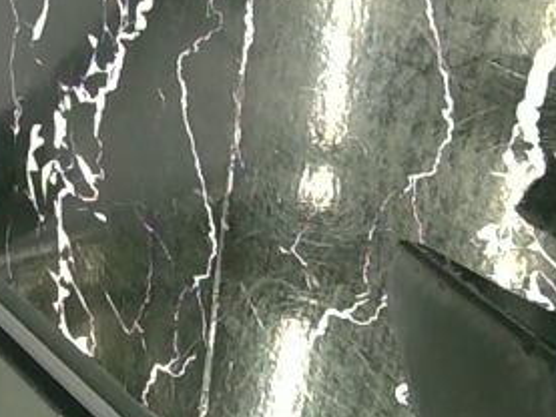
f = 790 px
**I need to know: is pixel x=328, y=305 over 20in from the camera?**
no

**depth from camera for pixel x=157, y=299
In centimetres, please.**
26.0cm

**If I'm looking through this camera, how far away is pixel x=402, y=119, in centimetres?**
17.8cm

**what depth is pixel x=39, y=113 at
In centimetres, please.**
28.3cm

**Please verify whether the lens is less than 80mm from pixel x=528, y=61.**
no

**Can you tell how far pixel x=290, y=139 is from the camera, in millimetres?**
202mm

